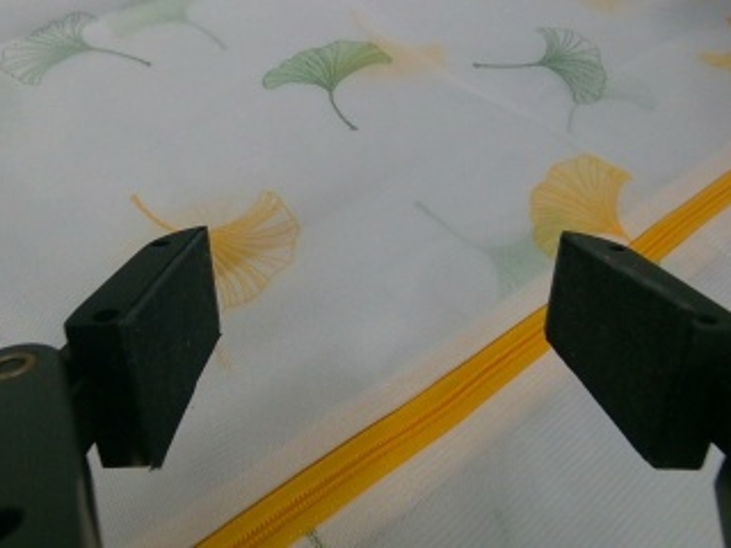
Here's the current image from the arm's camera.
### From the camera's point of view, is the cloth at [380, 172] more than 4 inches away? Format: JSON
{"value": true}

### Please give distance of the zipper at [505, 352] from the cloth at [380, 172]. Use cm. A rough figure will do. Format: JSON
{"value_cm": 8}

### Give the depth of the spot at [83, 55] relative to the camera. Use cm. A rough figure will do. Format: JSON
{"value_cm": 21}

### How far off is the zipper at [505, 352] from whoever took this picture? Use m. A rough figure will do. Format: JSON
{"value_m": 0.15}

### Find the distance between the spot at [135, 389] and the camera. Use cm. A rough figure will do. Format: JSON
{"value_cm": 7}

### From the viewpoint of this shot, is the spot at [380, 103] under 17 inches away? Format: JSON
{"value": true}

